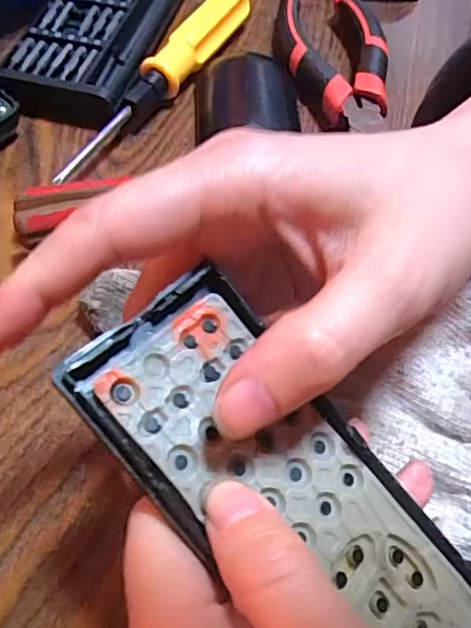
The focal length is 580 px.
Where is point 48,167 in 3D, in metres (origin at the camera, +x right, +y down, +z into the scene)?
(-0.084, -0.066, 0.262)

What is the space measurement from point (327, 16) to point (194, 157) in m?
0.238

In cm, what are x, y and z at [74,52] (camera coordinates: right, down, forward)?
(-7.8, -12.7, 28.3)

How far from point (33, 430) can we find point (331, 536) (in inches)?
4.38

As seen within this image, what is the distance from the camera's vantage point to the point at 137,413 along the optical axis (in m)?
0.129

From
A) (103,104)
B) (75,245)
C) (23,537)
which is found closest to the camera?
(75,245)

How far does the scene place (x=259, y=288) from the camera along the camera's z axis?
172 millimetres

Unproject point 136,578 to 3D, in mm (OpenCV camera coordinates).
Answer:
(-20, 54, 116)

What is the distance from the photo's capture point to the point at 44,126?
27.4cm

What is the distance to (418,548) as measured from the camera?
144mm

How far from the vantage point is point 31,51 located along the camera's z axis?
283 millimetres

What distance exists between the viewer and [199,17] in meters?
0.289

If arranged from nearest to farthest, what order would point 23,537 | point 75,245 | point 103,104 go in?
point 75,245 < point 23,537 < point 103,104

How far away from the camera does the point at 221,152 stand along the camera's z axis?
5.40 inches

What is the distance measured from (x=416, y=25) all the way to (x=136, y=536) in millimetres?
318

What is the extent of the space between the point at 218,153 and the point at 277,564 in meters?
0.090

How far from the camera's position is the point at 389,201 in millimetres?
138

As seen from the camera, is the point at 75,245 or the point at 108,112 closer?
the point at 75,245

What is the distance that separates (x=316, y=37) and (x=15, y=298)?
25.8cm

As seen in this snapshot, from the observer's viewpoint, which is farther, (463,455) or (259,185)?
(463,455)

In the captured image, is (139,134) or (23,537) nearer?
(23,537)

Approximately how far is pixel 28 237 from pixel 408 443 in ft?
0.513

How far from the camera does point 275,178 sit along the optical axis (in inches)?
5.30
